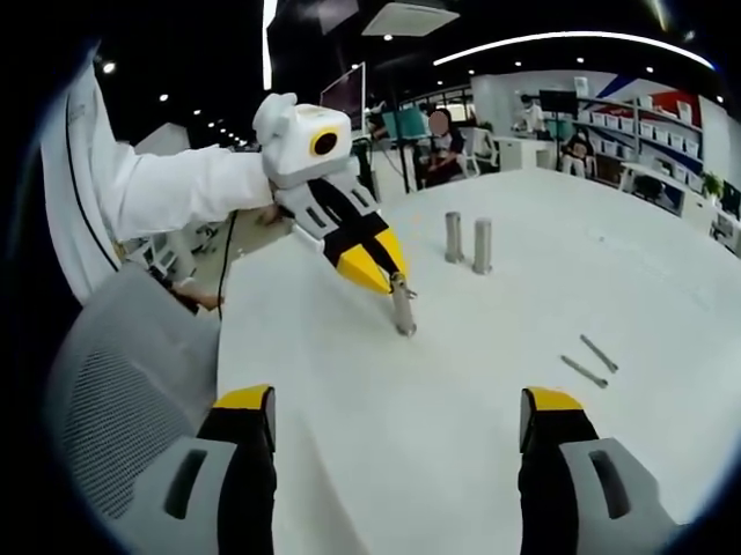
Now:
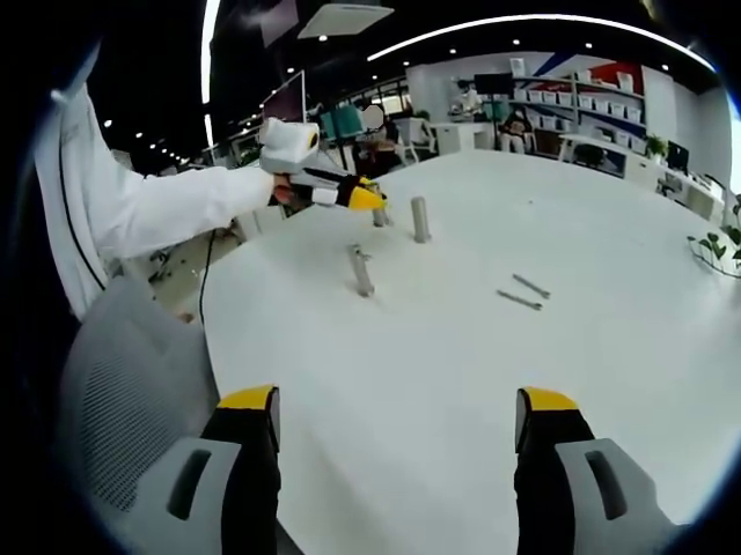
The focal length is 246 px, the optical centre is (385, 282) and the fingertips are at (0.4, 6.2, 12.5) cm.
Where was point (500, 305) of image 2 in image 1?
[562, 372]
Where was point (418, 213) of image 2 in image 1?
[482, 238]
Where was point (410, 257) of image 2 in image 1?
[465, 290]
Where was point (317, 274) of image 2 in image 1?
[353, 294]
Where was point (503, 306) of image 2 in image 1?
[566, 374]
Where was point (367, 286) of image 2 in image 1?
[408, 323]
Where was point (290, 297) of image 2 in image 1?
[316, 316]
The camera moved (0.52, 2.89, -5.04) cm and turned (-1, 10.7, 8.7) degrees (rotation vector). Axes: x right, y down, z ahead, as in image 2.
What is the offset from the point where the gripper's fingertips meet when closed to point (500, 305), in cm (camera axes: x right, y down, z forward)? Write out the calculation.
Match in image 1: (562, 372)
Lens distortion: too large to triangulate
Depth ≈ 22.9 cm
Right of the camera ≈ 11.7 cm
Down from the camera ≈ 2.4 cm
Offset = (right, down, depth) - fingertips = (11.7, 2.4, 22.9) - (0.4, 6.2, 12.5) = (11.3, -3.8, 10.4) cm
Would closing now pinch that exact spot? no
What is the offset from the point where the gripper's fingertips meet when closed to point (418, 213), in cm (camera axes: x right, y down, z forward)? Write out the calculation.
Match in image 1: (482, 238)
Lens distortion: small
Corrected for the turn = (482, 238) rotated by (1, -10.7, -8.7) degrees = (425, 226)
Disparity in y = 226 - 213 = 13 px
Pixels from centre = 226 - 282 = -56 px
Depth = (focal length * move down - pixels from centre * move ahead) / disparity = (246 * 2.89 - (-56) * (-5.04)) / 13 = (710.94 - 282.24) / 13 = 428.7 / 13 = 33.0 cm
Right of the camera ≈ 4.6 cm
Down from the camera ≈ -9.6 cm
Offset = (right, down, depth) - fingertips = (4.6, -9.6, 33.0) - (0.4, 6.2, 12.5) = (4.2, -15.8, 20.5) cm
Would closing now pinch that exact spot? no
